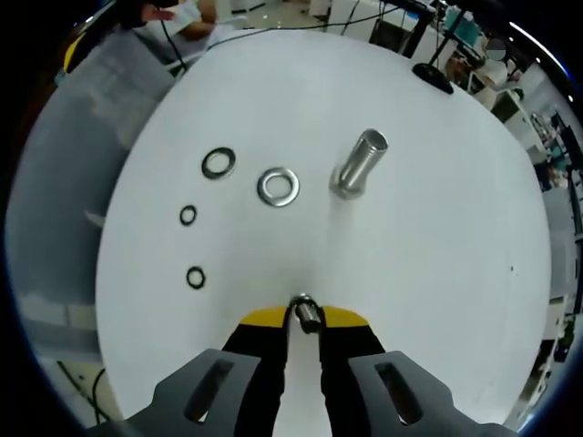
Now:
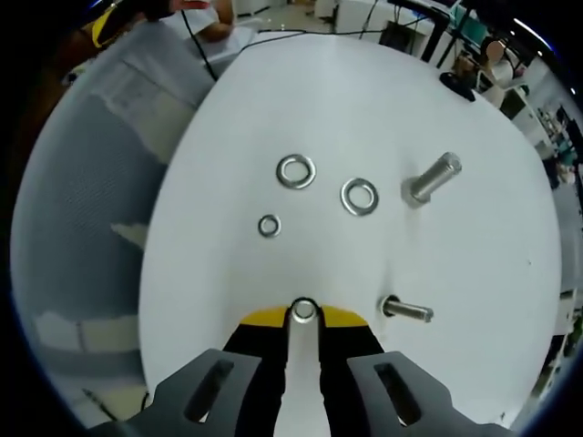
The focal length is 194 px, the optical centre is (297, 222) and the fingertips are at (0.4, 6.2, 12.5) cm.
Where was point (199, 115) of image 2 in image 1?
[156, 114]
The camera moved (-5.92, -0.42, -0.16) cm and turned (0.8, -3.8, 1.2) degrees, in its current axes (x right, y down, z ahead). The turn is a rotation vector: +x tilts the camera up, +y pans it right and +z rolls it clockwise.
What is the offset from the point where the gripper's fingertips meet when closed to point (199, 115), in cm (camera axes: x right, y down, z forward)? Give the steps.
Match in image 1: (156, 114)
Lens distortion: too large to triangulate
Depth ~ 19.6 cm
Right of the camera ~ -12.4 cm
Down from the camera ~ -13.7 cm
From the fingertips = (right, down, depth) - fingertips = (-12.4, -13.7, 19.6) - (0.4, 6.2, 12.5) = (-12.8, -19.9, 7.1) cm
If I closed now, would that point be between the fingertips? no
